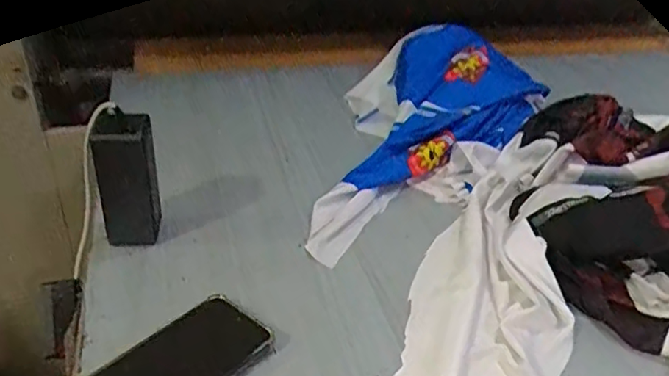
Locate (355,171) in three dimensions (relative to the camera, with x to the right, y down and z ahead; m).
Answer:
(0.025, -0.020, 0.691)

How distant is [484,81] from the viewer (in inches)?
30.51

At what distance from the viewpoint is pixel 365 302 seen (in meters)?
0.533

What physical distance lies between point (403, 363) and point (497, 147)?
35.6 cm

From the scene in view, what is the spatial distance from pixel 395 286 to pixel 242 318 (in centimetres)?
15.7

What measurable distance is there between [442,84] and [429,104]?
0.064 m

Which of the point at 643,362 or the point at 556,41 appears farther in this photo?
the point at 556,41

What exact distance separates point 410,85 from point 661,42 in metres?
0.773

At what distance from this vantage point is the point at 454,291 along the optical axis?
548 mm

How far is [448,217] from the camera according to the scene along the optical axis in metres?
0.661

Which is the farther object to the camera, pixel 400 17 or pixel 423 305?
pixel 400 17

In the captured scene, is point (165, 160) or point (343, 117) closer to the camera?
point (165, 160)

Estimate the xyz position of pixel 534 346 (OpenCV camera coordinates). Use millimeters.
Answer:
(172, 136, 492)

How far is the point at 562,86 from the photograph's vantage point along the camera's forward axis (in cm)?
125.3

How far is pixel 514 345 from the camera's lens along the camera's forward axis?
0.491 metres

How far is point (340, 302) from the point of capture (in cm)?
53.8

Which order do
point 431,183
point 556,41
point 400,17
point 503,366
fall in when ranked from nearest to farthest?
point 503,366 → point 431,183 → point 400,17 → point 556,41

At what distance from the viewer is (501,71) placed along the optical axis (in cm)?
78.4

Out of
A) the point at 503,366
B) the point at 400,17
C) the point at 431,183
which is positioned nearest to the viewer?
the point at 503,366

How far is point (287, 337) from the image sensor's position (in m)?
0.498

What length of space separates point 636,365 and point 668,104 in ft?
3.200

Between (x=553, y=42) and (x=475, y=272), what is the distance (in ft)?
2.716

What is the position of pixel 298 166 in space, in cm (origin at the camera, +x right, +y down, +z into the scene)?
(-6.6, -4.0, 104.9)
